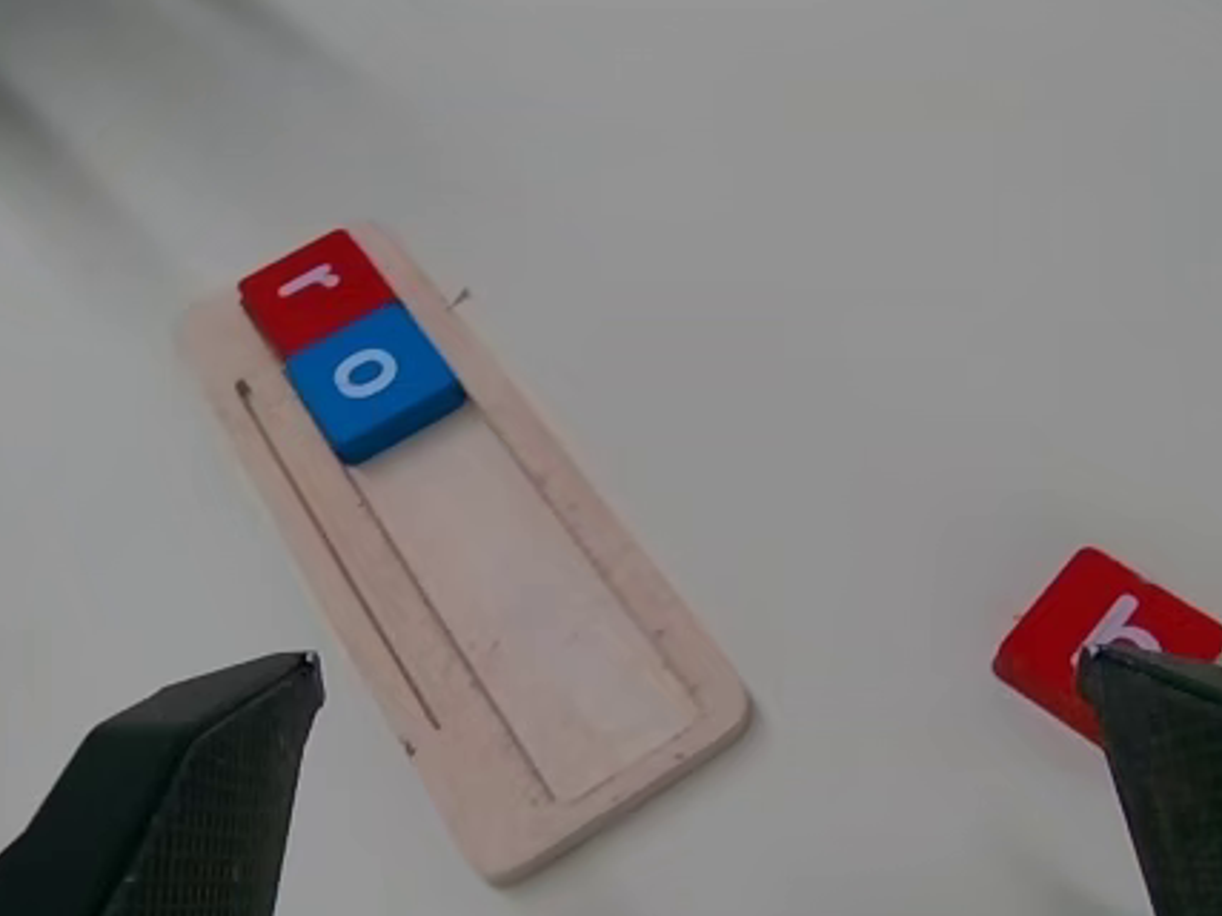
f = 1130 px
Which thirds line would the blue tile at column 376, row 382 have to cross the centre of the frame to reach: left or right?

Right

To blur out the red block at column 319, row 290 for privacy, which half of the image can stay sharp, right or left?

Right

